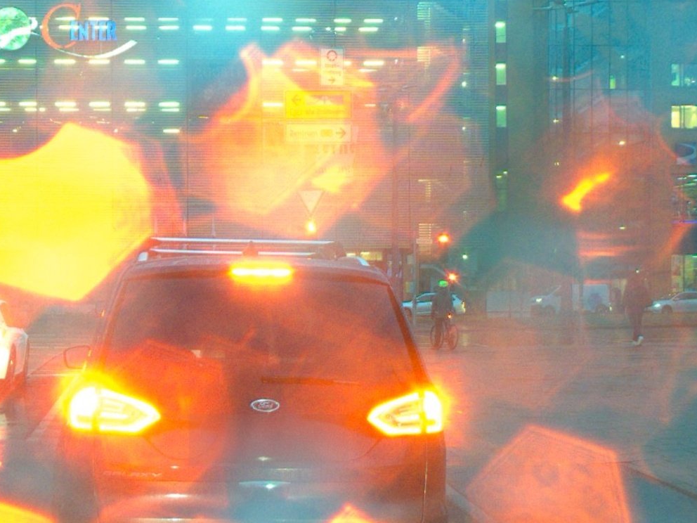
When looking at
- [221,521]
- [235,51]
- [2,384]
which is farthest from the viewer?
[235,51]

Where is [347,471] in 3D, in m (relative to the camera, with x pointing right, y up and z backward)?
(-0.01, -0.83, -4.71)

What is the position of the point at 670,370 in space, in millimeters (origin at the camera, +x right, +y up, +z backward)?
(5314, -1731, -19356)

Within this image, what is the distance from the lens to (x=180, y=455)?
4.60m

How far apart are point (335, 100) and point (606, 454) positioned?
17508mm

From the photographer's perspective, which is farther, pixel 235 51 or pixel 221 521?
pixel 235 51

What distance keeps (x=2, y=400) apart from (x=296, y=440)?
44.5 ft

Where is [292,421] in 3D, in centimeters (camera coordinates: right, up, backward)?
(-23, -63, -468)

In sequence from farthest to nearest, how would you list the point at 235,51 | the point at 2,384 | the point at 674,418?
1. the point at 235,51
2. the point at 2,384
3. the point at 674,418

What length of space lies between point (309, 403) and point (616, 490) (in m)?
5.28

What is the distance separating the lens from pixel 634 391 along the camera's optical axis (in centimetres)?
1610

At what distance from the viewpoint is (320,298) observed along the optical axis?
4.76m

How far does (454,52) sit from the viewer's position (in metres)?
27.2

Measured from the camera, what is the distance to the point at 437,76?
27.2 m

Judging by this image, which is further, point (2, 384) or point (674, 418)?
point (2, 384)

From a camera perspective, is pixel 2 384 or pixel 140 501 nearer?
pixel 140 501

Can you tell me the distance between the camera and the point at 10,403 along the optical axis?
17.3 m

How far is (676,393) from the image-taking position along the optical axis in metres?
16.0

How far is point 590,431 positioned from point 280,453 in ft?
26.7

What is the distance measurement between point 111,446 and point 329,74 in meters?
23.3

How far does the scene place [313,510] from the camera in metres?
4.65

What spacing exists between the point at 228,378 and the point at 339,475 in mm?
595

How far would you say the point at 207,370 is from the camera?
15.3ft
